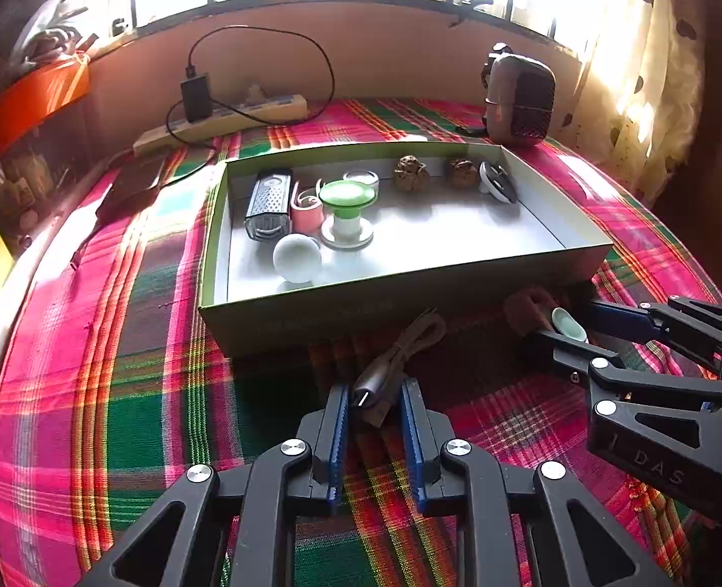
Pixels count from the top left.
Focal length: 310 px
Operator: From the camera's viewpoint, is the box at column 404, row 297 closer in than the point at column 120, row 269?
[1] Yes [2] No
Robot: 1
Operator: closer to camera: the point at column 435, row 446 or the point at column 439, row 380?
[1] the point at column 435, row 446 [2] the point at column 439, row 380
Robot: 1
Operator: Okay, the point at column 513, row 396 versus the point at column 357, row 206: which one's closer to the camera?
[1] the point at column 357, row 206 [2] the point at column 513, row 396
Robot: 2
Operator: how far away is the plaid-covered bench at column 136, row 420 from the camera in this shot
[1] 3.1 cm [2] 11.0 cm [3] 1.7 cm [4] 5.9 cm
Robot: 2
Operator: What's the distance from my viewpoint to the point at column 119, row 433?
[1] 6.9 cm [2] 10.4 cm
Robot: 2
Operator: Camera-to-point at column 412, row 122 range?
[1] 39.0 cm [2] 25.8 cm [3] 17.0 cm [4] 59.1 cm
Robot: 1
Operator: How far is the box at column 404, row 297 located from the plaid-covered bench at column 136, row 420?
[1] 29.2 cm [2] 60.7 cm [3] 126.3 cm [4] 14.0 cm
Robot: 4
